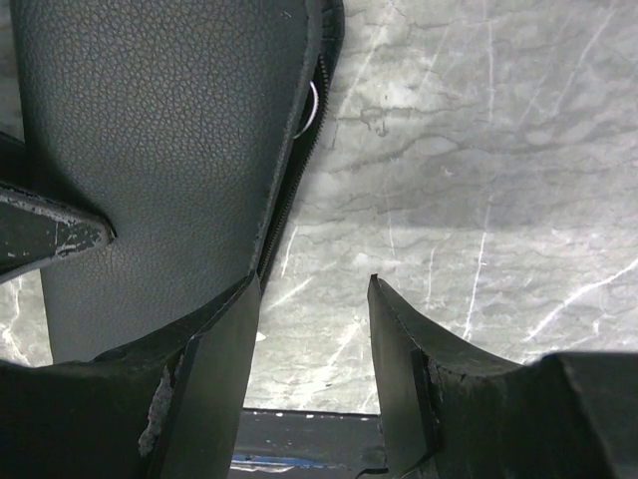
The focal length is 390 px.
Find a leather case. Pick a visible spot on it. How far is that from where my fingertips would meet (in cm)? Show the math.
Where the fingertips would meet: at (312, 286), depth ≈ 14.9 cm
Leather case: at (164, 107), depth ≈ 13.1 cm
Ahead = object depth - fingertip depth = 13.1 - 14.9 = -1.8 cm
Right of the fingertips ≈ -4.9 cm
Down from the fingertips ≈ -6.2 cm
Straight-line distance = √(ahead² + right² + down²) = √((-1.8)² + (-4.9)² + (-6.2)²) = 8.1 cm
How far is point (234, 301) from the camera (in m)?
0.114
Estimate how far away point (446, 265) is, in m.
0.189
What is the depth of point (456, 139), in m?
0.154
